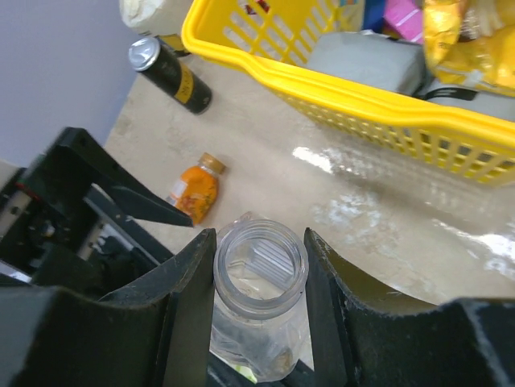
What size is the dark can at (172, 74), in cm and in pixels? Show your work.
Real span ≈ 15.2 cm
Opposite edges: (133, 44), (210, 102)
Apparent span = √((210 - 133)² + (102 - 44)²) = 96 px
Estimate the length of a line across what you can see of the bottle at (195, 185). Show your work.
Real span ≈ 6.5 cm
Opposite edges: (181, 175), (215, 198)
Apparent span = √((215 - 181)² + (198 - 175)²) = 41 px
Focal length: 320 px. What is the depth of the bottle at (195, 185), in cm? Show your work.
Depth = focal length × real span / apparent span = 320 × 6.5 / 41 = 50.7 cm
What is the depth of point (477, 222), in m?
0.355
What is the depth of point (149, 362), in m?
0.064
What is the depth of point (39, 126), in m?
0.612
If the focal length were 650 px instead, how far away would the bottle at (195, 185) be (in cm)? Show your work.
Depth = focal length × real span / apparent span = 650 × 6.5 / 41 = 103.0 cm
